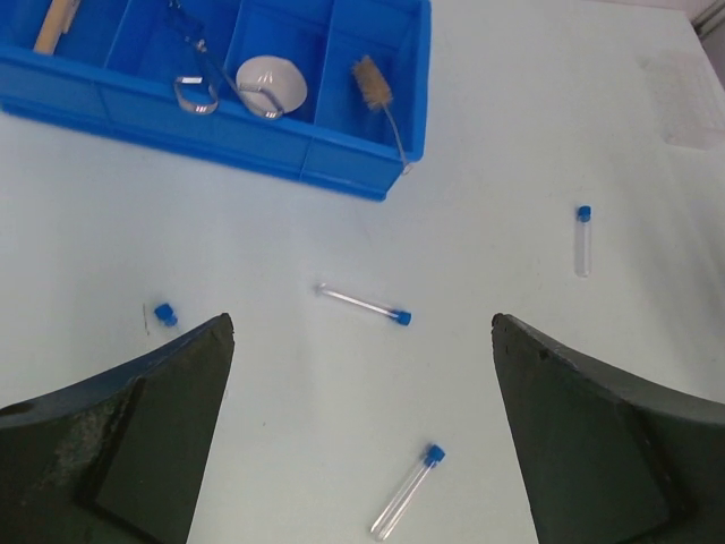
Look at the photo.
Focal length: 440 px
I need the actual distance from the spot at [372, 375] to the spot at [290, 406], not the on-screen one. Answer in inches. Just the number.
3

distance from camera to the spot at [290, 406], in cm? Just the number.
36

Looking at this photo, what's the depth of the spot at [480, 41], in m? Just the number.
0.56

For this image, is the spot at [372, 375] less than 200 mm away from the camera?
No.

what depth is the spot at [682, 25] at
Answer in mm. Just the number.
717

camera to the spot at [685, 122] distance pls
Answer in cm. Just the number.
64

